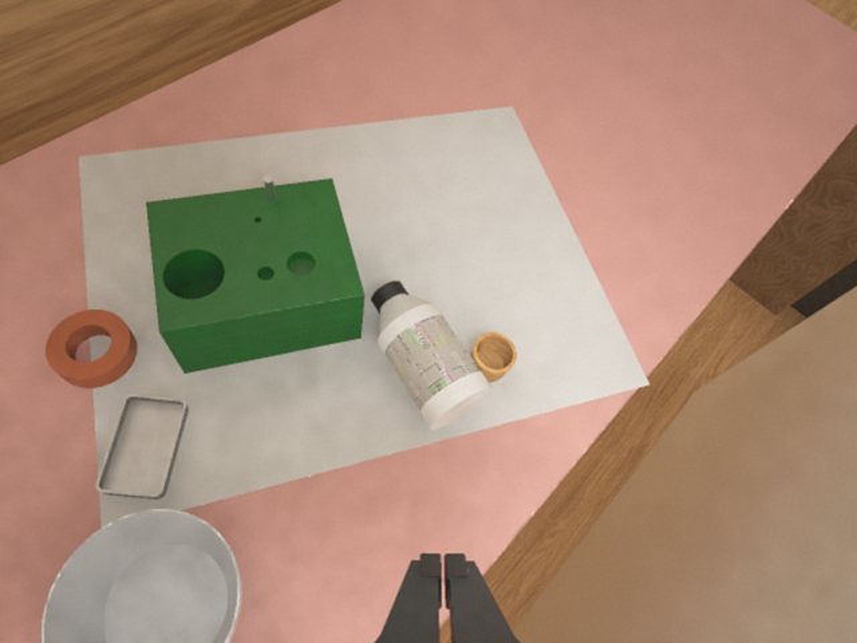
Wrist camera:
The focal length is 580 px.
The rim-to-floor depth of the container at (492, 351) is 2.4 cm.
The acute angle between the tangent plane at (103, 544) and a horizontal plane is 80°.
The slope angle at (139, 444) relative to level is 0°.
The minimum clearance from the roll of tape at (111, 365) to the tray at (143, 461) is 2.1 cm.
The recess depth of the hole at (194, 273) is 4.1 cm.
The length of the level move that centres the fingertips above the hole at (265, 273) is 23.8 cm.
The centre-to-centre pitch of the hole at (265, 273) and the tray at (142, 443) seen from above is 13.9 cm.
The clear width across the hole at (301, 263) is 2.2 cm.
